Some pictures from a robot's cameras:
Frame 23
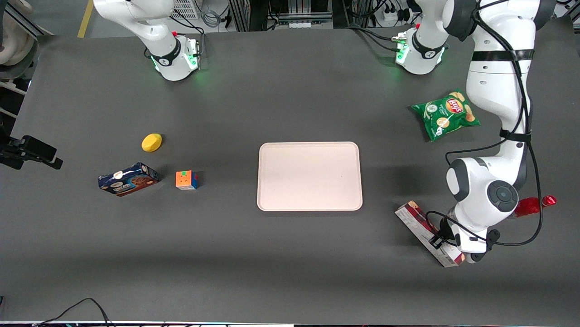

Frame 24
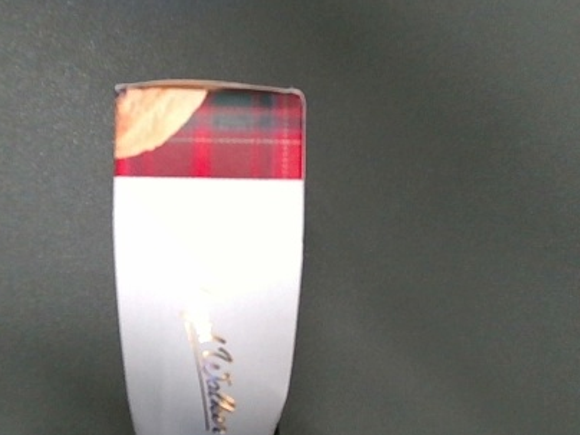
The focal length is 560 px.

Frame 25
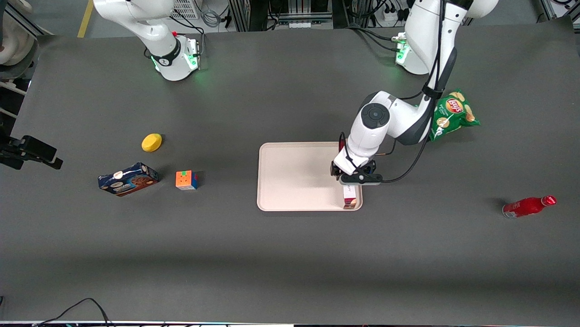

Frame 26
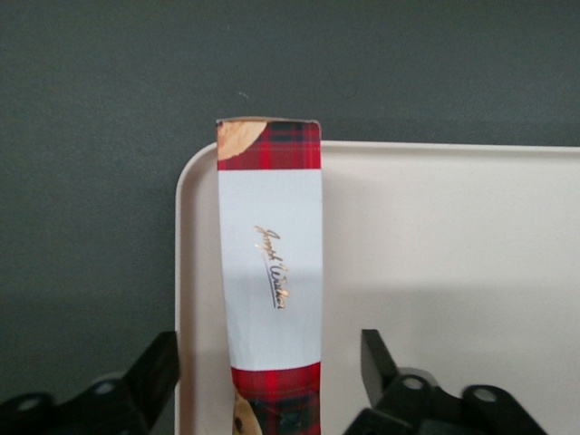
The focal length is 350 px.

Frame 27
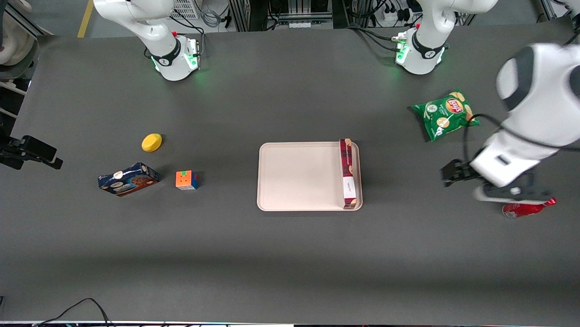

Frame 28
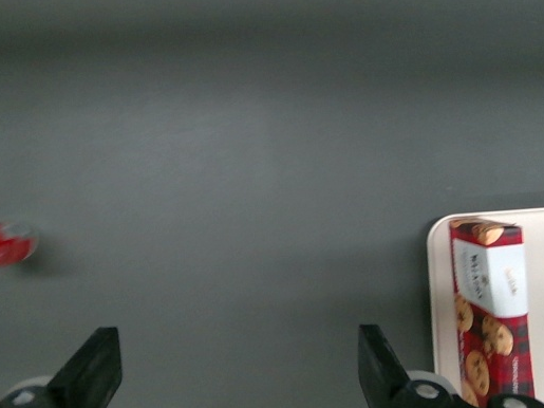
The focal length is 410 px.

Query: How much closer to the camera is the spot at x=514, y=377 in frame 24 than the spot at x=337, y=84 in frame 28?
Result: 11.7 inches
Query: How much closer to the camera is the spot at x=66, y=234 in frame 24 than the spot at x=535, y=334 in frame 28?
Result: 13.3 inches
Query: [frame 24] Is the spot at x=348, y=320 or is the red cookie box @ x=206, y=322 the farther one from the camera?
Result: The spot at x=348, y=320
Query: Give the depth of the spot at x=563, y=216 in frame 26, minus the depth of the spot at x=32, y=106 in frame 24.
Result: 2.2 inches
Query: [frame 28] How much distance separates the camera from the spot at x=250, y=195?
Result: 19.9 inches
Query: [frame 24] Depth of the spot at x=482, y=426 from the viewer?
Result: 7.9 inches
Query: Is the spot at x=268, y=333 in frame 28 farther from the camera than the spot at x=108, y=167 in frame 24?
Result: Yes
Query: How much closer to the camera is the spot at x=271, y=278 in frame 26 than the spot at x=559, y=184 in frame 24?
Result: 2.9 inches
